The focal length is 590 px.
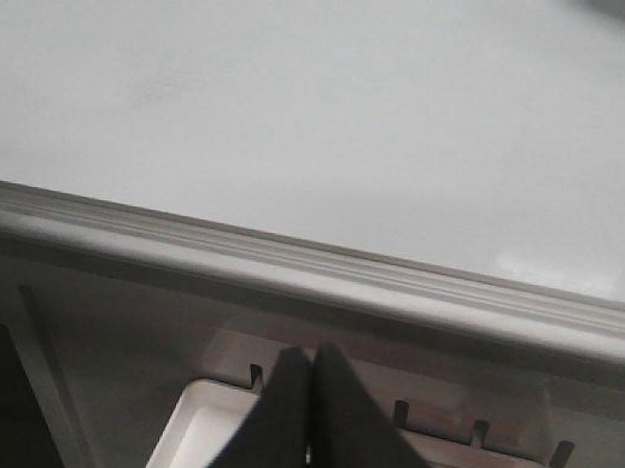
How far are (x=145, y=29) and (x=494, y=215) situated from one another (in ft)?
0.50

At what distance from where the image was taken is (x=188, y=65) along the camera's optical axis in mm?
232

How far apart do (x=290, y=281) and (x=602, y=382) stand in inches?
4.65

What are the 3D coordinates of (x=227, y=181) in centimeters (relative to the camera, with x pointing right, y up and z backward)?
(-3.3, 2.0, -22.9)

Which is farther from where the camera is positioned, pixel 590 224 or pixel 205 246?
pixel 205 246

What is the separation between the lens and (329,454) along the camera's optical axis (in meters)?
0.08

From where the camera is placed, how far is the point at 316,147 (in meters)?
0.22

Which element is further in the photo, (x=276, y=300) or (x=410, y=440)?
(x=410, y=440)

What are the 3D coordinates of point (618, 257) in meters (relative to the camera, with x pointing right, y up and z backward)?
(0.105, -0.008, -0.204)

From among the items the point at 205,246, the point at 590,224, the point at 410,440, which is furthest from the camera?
the point at 410,440

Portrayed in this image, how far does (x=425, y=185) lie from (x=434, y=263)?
2.9 centimetres

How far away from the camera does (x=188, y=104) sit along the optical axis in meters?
0.23

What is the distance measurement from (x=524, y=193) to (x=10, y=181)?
0.654ft

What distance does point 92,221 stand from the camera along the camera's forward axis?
232 millimetres

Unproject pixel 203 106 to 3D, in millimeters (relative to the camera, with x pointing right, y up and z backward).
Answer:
(-43, 50, -231)

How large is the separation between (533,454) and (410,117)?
0.561 ft

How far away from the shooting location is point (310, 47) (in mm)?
225

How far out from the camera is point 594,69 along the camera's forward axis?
8.17 inches

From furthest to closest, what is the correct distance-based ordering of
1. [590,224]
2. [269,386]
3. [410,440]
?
[410,440] > [590,224] > [269,386]

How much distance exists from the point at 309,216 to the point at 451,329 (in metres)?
0.07

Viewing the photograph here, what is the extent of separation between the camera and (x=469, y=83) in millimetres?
215

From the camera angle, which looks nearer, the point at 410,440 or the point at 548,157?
the point at 548,157

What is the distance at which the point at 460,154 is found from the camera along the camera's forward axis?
214 millimetres
